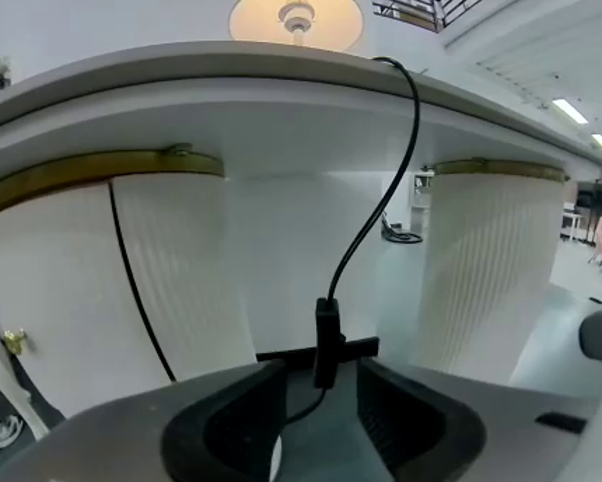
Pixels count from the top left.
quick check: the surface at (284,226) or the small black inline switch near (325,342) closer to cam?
small black inline switch near (325,342)

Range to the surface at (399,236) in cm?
293.9

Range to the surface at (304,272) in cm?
70.5

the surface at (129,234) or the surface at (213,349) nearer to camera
surface at (129,234)

